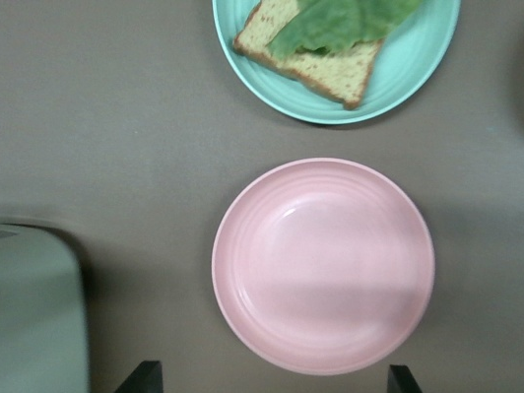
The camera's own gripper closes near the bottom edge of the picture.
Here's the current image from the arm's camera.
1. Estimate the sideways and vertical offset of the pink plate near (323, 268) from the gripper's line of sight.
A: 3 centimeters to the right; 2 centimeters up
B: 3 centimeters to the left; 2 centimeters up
A
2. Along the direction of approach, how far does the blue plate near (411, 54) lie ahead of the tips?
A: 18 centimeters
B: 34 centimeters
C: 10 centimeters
A
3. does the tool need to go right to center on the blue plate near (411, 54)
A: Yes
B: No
A
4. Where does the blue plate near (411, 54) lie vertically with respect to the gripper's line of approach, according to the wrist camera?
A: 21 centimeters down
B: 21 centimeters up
B
